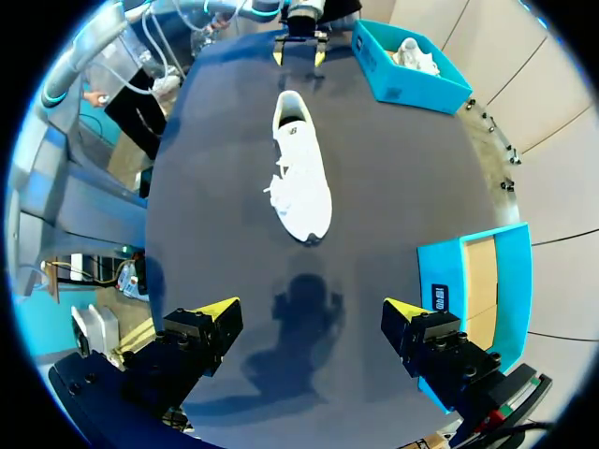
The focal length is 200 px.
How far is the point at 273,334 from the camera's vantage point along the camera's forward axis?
34.7 cm

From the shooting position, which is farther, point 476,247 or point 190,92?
point 190,92

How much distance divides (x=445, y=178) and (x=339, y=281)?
1.243ft

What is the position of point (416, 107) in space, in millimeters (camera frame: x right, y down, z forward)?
(318, -376, 454)

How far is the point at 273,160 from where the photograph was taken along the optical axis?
407mm

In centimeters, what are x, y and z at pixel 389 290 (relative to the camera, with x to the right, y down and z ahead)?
(15.7, 12.3, 36.8)

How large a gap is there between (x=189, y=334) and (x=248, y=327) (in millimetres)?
331

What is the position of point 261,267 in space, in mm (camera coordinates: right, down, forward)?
(-99, 73, 369)

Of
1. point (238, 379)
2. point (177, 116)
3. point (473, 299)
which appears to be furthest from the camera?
point (177, 116)

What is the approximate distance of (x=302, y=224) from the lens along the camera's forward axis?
0.326 metres

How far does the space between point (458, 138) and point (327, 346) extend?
678mm

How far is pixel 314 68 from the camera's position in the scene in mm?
469

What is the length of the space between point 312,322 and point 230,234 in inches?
9.40

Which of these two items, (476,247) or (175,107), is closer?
(476,247)

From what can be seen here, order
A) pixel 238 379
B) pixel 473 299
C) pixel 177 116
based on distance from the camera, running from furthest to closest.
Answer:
1. pixel 177 116
2. pixel 473 299
3. pixel 238 379

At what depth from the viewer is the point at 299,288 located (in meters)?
0.365

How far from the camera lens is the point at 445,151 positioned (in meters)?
0.430

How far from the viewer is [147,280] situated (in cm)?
35.1

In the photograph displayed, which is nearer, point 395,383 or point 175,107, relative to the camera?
point 395,383

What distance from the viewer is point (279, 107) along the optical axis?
0.332 metres

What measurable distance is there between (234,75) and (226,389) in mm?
898

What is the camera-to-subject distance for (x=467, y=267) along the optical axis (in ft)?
1.225

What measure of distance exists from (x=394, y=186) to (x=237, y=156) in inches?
14.25
